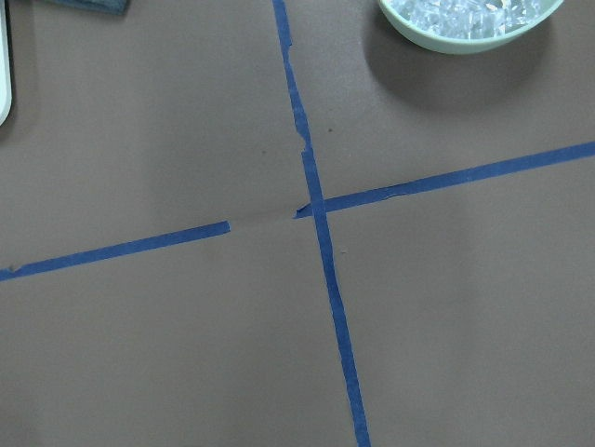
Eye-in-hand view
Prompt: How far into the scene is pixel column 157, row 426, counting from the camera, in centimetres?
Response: 33.7 centimetres

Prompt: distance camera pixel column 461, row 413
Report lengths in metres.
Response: 0.307 metres

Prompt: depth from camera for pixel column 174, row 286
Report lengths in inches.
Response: 13.5 inches

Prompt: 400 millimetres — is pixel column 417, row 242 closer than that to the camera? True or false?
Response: true

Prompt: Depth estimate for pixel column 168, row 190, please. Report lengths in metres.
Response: 0.350 metres

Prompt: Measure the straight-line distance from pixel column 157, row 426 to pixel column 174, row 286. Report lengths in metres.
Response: 0.110 metres

